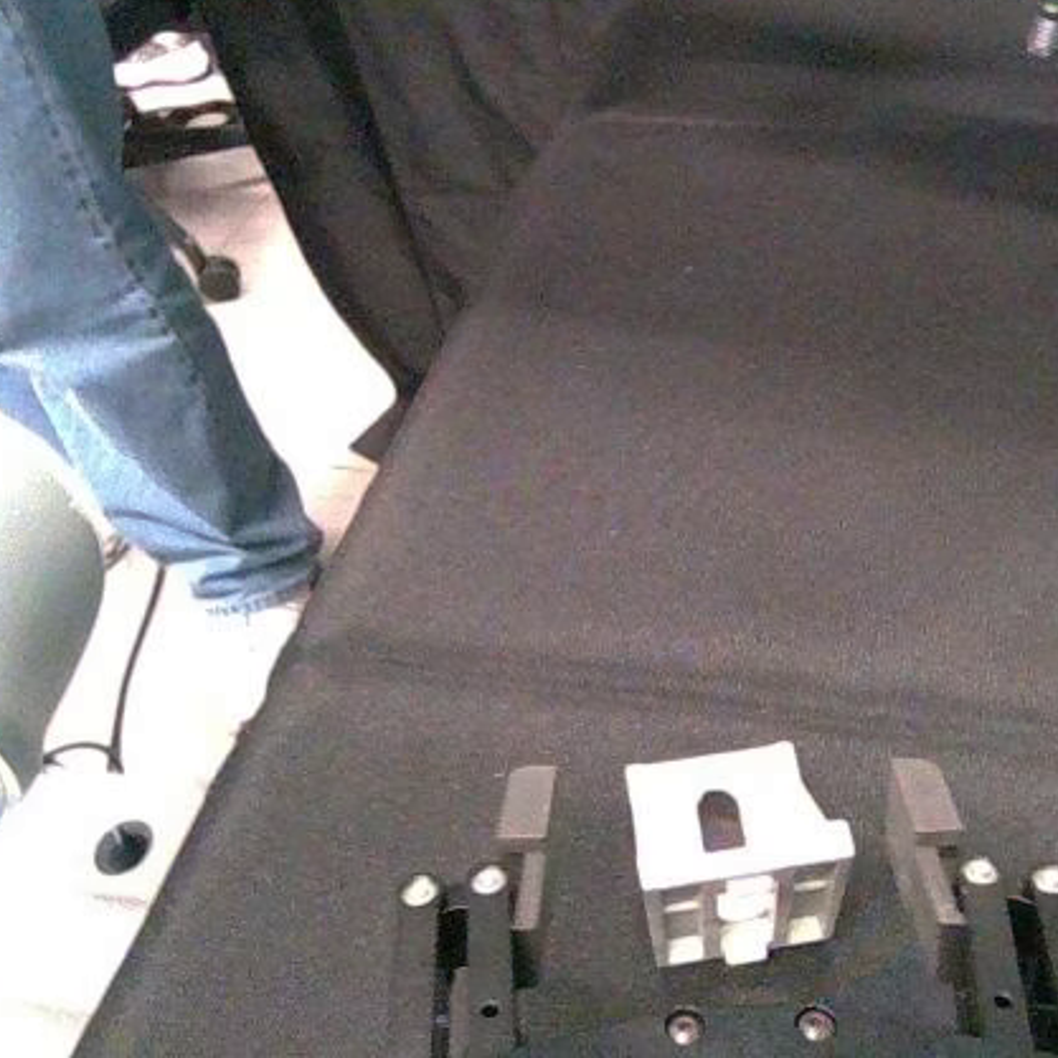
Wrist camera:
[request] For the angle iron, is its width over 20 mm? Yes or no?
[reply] yes
